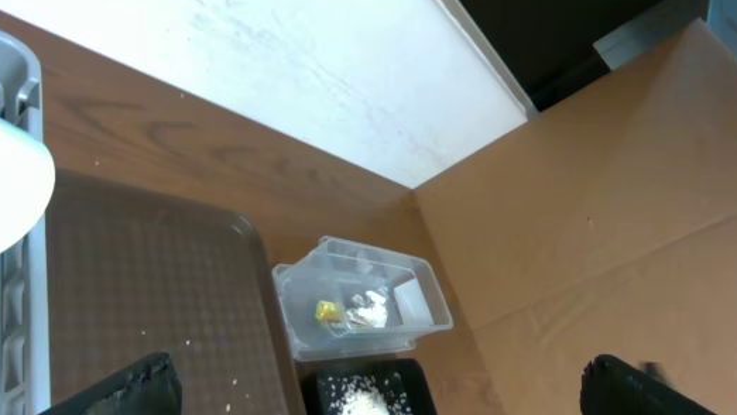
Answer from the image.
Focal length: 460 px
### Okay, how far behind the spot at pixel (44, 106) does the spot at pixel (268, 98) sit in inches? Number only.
10.9

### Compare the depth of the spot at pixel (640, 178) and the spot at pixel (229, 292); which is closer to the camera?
spot at pixel (229, 292)

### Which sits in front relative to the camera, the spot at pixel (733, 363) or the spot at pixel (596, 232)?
spot at pixel (733, 363)

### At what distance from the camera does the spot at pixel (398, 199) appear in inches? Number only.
45.5

